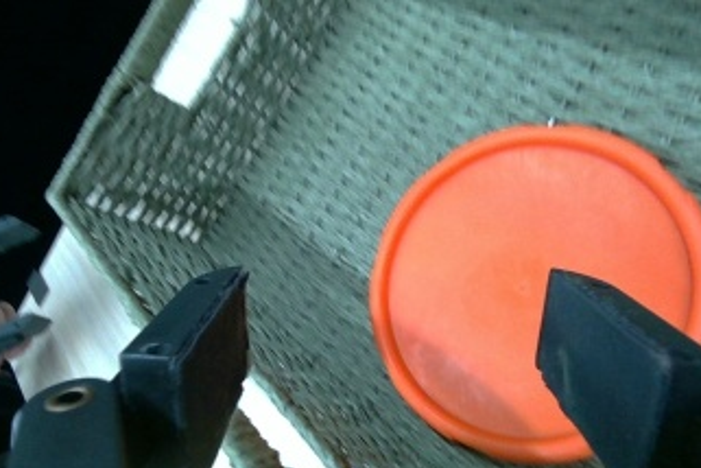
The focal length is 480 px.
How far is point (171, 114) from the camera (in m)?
0.30
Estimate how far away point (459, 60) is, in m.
0.28
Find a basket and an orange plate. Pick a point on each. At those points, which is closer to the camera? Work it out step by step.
Basket: at (256, 180), depth: about 35.1 cm
Orange plate: at (549, 197), depth: about 21.6 cm
Depths: 21.6 < 35.1
Closer: orange plate
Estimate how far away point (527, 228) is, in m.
0.22
